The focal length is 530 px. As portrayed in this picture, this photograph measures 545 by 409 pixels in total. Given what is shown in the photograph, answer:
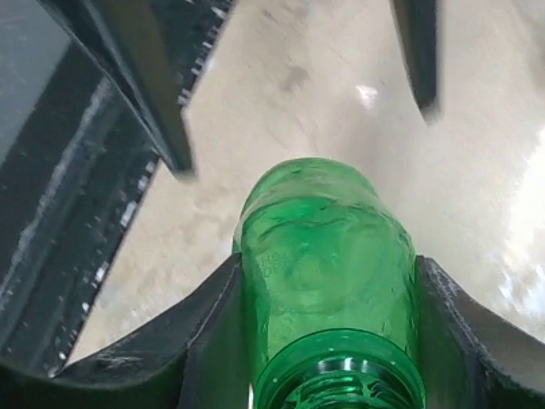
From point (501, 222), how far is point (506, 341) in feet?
0.851

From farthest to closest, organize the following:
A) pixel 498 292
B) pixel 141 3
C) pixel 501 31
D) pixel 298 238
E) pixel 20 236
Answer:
1. pixel 20 236
2. pixel 501 31
3. pixel 498 292
4. pixel 141 3
5. pixel 298 238

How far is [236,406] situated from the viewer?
0.359 feet

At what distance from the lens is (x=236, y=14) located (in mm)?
414

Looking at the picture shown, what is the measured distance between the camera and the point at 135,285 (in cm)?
36.9

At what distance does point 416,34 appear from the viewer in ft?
0.485

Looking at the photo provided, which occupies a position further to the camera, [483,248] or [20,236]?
[20,236]

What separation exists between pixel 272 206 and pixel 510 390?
0.317 ft

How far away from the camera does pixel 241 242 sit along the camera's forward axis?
0.151 meters

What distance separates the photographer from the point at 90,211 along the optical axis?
38.9 cm

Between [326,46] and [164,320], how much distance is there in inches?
12.73

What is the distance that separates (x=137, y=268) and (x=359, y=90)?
196mm

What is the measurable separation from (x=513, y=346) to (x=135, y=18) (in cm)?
14.1

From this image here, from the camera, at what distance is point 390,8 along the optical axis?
0.383m

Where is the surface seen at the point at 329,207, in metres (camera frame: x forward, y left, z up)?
(0.137, -0.015, -0.001)

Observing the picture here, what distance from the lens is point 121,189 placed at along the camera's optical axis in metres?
0.389

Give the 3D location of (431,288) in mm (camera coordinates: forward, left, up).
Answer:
(115, -36, -19)

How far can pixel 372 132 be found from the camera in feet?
1.177

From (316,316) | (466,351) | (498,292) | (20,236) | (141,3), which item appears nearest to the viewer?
(466,351)

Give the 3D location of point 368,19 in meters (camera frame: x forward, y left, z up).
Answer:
(0.385, -0.071, 0.137)

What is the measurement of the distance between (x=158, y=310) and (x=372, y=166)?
0.171m

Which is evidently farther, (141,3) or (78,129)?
(78,129)

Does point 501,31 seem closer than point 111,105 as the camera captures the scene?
Yes
